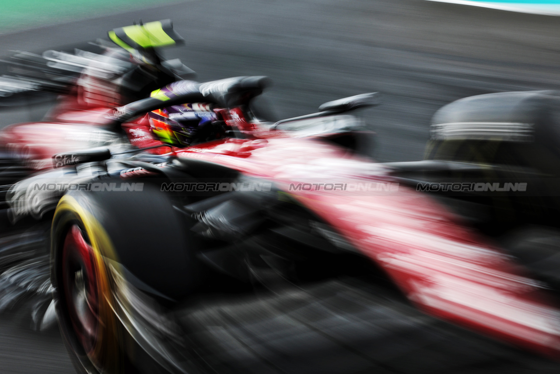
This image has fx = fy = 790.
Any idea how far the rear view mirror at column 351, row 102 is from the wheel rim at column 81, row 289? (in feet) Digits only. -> 4.6
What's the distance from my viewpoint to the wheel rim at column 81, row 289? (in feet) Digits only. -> 8.4
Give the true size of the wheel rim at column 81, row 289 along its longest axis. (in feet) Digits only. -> 1.5
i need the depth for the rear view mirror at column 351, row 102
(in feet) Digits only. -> 10.9
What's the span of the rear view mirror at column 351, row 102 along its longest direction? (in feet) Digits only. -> 0.9
